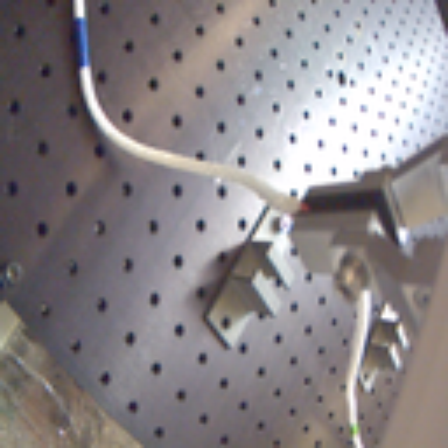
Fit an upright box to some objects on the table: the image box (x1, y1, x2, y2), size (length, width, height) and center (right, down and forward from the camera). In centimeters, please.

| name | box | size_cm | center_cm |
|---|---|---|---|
| gray metal bracket | [206, 210, 294, 346] | [8.3, 4.3, 2.9] | [2.7, 3.2, 26.1] |

